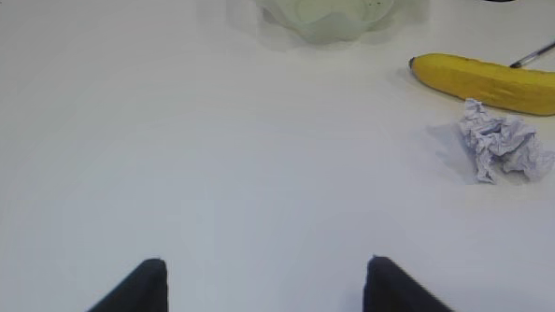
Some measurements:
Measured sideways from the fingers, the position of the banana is 24.0 cm right.
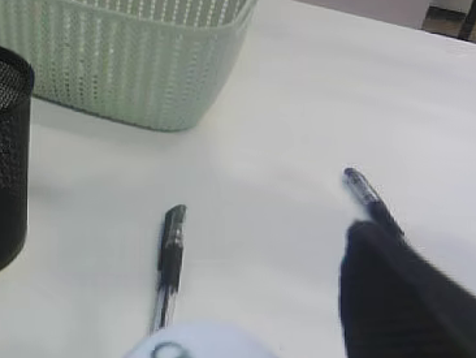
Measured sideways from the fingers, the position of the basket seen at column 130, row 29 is 2.1 cm left.
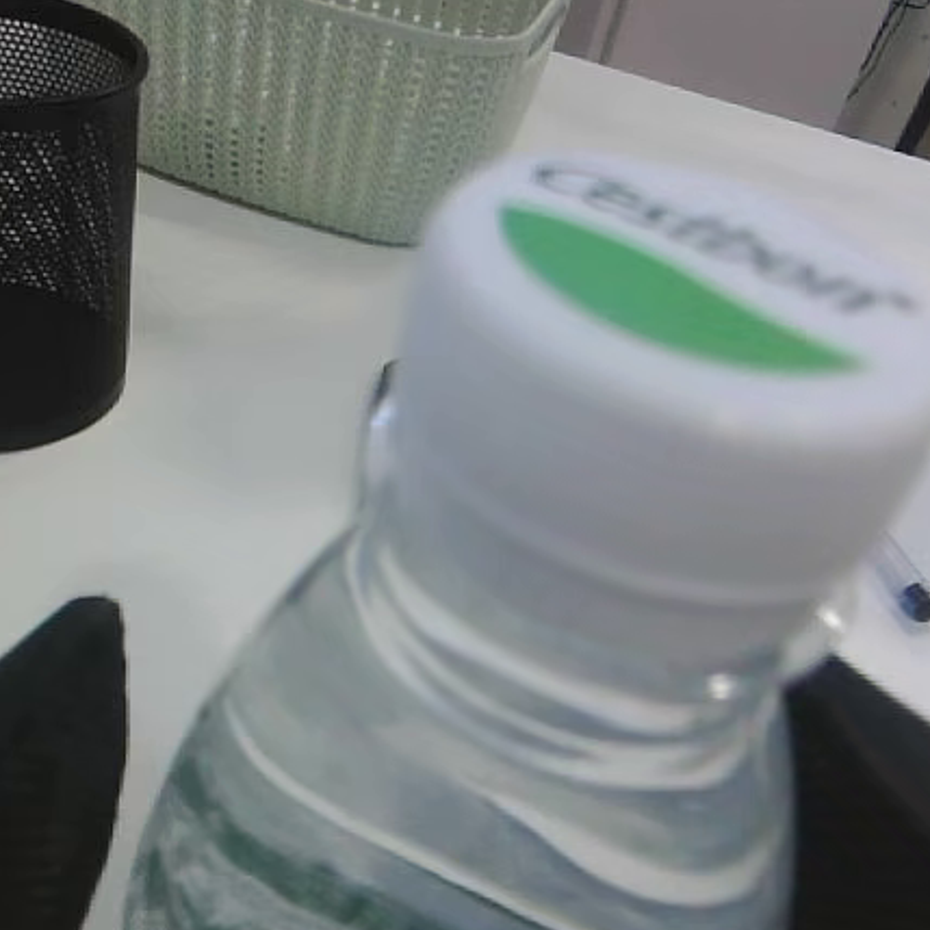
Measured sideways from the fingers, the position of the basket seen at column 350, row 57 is 1.9 cm left.
